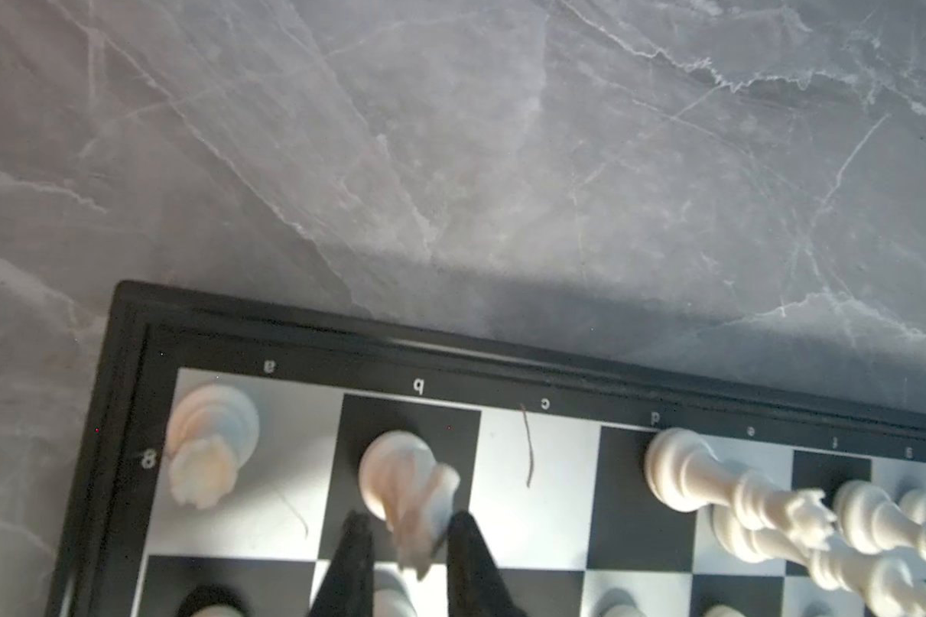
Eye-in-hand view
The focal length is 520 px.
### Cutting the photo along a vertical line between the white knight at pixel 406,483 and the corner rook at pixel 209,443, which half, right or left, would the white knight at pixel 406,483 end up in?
right

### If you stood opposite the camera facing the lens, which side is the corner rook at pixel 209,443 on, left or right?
right

